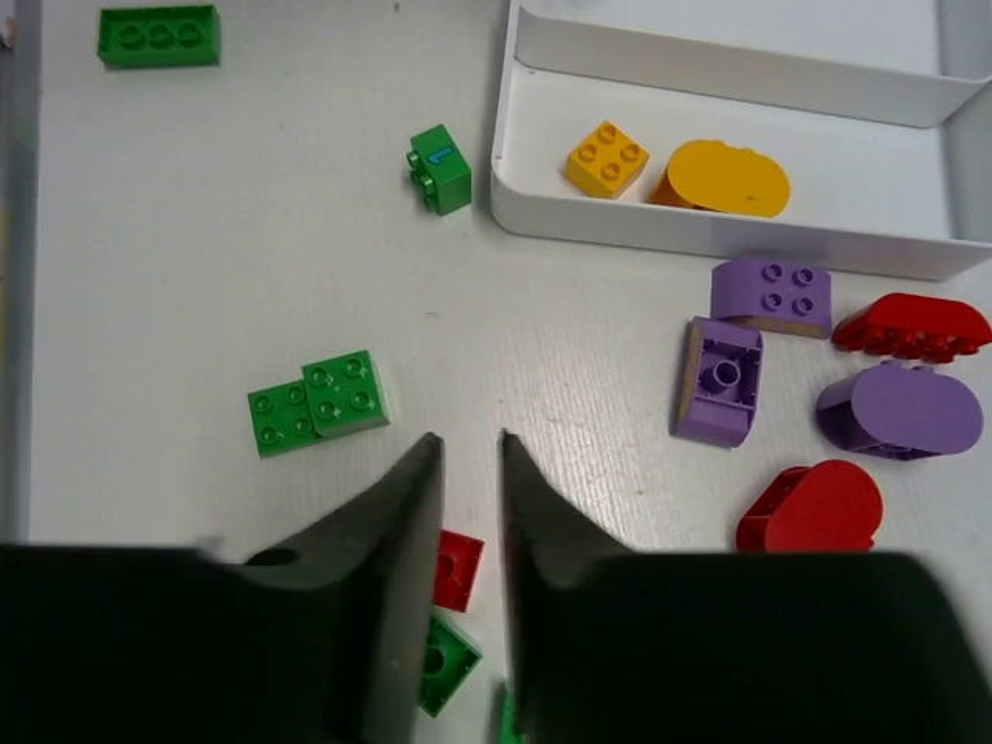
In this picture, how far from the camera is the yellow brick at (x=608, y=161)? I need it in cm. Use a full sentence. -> As far as I can tell, the yellow brick at (x=608, y=161) is 31.6 centimeters from the camera.
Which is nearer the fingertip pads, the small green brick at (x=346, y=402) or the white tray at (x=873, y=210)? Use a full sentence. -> From the fingertips, the nearer of the small green brick at (x=346, y=402) and the white tray at (x=873, y=210) is the small green brick.
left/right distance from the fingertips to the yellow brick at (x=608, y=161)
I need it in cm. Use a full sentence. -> Compared with the fingertips, the yellow brick at (x=608, y=161) sits off to the side by 6.3 centimeters to the right.
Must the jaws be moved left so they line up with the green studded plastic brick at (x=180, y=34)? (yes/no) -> yes
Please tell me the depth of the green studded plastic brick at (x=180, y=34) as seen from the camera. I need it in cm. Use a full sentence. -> The green studded plastic brick at (x=180, y=34) is at a depth of 34.6 centimeters.
